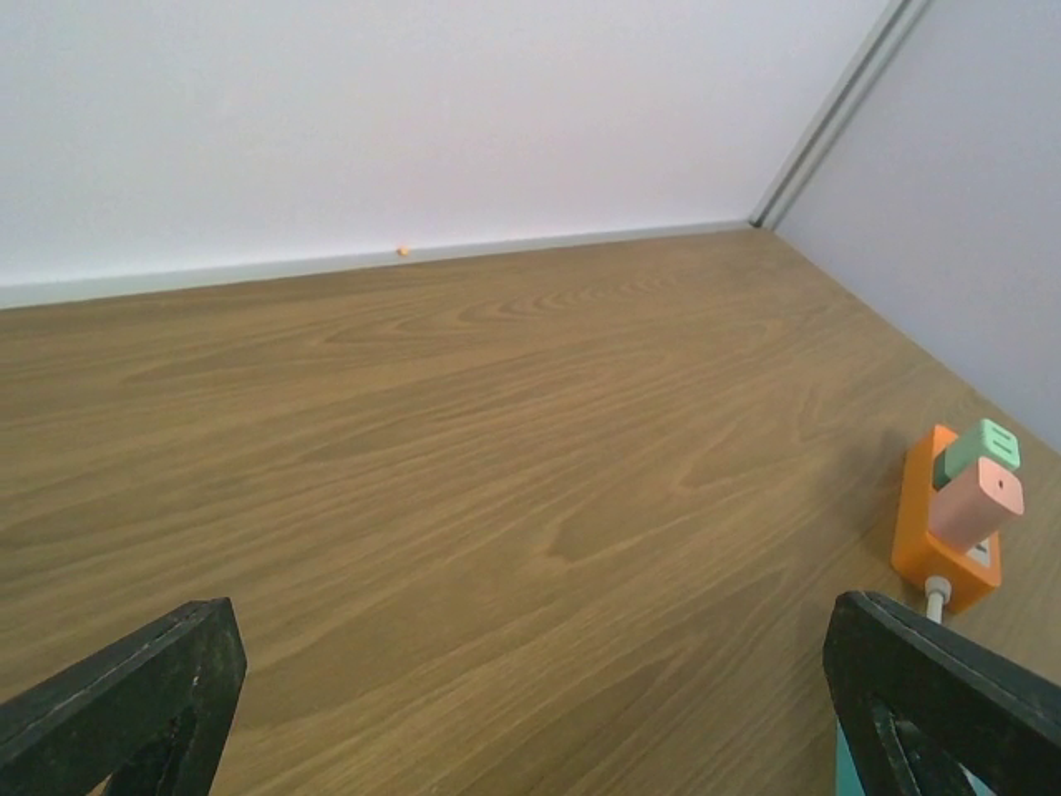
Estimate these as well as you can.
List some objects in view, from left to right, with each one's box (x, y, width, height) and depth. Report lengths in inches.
1. orange power strip: [892, 425, 109, 189], 15.3 in
2. teal plastic object: [933, 420, 88, 69], 16.0 in

